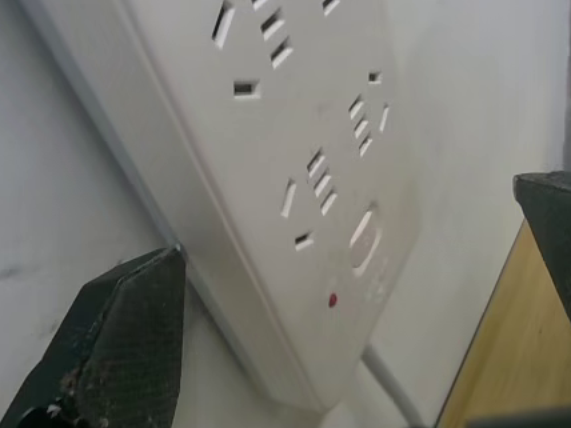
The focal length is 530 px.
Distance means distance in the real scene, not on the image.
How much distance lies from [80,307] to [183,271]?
2.4 cm

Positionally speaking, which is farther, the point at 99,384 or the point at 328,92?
the point at 328,92

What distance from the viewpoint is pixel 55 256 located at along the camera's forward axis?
3.92 inches

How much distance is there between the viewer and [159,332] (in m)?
0.09

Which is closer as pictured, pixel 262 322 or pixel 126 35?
pixel 126 35

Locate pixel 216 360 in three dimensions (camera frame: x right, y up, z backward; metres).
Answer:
(-0.018, -0.038, -0.137)

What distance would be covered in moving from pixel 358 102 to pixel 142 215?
6.1 cm

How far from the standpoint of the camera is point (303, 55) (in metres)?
0.11

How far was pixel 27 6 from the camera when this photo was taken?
0.09 metres

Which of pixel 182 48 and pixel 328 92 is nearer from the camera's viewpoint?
pixel 182 48

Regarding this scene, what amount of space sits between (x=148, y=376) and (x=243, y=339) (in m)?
0.04

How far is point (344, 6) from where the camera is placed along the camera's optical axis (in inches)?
4.77

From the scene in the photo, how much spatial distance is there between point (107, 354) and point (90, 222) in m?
0.04

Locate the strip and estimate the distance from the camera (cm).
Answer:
[280,126], 10.7 cm

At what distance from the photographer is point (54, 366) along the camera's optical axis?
7.1cm

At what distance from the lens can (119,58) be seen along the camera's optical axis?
3.27 inches

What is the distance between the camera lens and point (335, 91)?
4.84 inches

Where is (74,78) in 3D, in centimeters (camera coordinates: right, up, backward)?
(-3.7, 2.4, -9.3)
